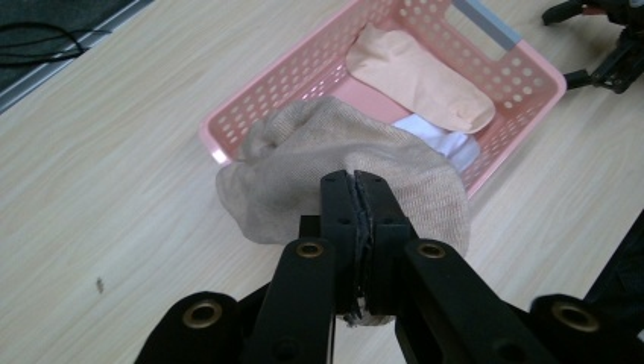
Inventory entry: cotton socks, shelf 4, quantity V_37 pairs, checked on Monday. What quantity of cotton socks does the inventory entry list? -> The entry lists V_37 pairs of cotton socks.
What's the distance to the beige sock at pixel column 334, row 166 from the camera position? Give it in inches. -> 5.2
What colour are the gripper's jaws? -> The gripper's jaws are black.
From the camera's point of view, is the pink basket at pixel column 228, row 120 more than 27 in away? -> No.
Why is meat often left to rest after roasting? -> Resting lets the juices settle so that the meat stays moist when it is cut.
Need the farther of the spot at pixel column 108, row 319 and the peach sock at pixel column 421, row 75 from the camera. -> peach sock at pixel column 421, row 75
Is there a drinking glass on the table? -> No, there isn't.
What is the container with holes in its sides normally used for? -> It is normally used for storing or carrying small items such as laundry.
